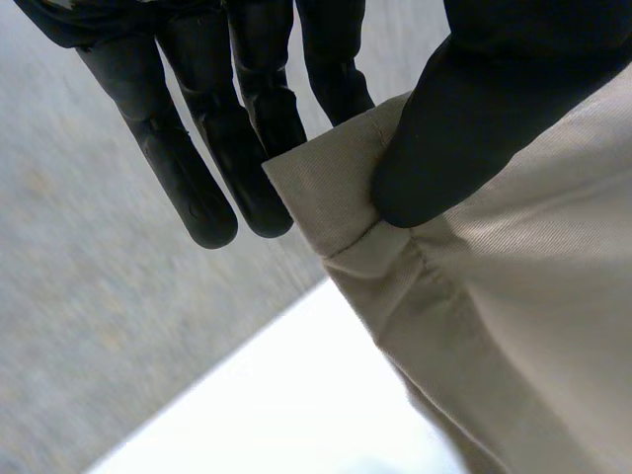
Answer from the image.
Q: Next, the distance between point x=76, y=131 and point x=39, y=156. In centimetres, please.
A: 6.3 cm
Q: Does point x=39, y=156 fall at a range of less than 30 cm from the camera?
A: no
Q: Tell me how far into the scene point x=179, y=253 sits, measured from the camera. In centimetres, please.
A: 65.8 cm
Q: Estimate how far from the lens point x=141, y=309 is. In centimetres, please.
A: 63.7 cm
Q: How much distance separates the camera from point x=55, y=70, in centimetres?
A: 56.6 cm
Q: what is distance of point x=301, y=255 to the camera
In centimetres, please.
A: 75.5 cm
